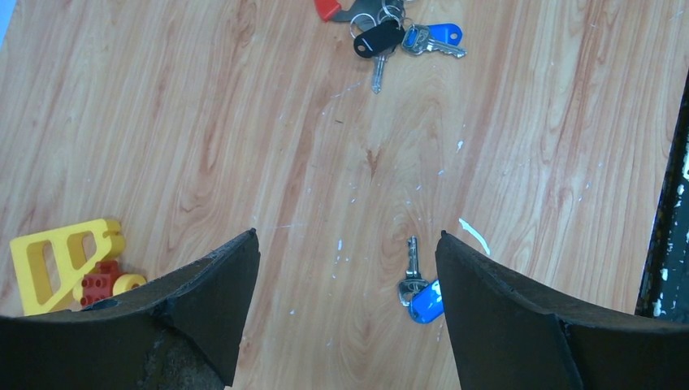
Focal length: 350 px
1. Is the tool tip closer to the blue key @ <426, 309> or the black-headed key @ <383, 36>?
The blue key
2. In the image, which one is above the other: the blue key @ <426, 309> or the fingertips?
The fingertips
